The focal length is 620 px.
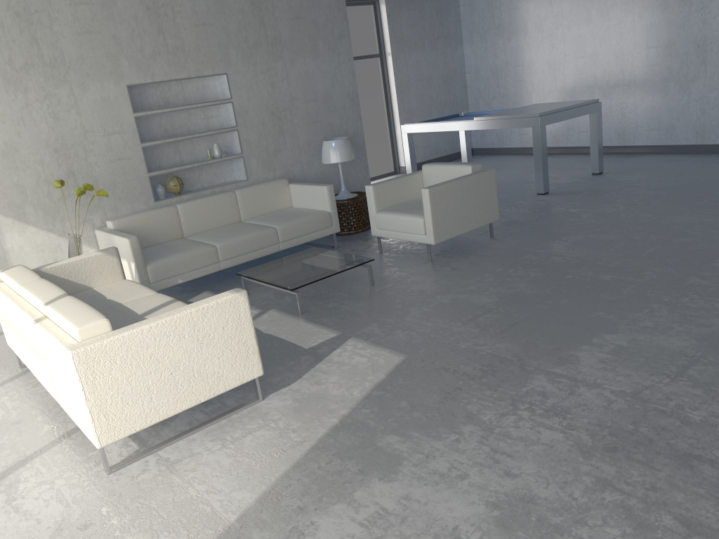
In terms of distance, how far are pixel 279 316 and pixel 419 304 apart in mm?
954

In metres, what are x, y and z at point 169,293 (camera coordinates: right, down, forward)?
(-1.56, 0.19, 5.13)

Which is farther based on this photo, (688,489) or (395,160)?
(395,160)

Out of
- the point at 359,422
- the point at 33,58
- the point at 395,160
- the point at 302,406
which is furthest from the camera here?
the point at 395,160

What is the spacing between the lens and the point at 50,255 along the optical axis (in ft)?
16.2

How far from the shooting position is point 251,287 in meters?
4.95

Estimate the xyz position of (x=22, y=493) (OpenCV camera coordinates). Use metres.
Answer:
(-1.41, 0.94, 2.60)

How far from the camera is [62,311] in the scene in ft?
9.03

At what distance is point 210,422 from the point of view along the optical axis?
2913 millimetres

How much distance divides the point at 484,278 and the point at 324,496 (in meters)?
2.42

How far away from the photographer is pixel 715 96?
23.8 ft

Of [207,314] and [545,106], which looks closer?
[207,314]

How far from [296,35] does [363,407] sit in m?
4.37

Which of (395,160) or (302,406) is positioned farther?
(395,160)

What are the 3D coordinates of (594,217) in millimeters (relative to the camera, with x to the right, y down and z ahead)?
(2059, -452, 5459)

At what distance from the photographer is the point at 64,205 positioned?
16.3 ft

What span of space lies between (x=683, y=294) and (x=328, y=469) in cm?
238

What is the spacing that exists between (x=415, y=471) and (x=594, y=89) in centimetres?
742

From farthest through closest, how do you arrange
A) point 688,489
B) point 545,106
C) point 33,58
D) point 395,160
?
point 395,160 → point 545,106 → point 33,58 → point 688,489

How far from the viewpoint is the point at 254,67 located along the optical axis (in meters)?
5.83

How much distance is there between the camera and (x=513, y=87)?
935 centimetres

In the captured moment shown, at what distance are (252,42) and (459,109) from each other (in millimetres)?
4947

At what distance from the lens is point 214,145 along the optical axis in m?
5.79
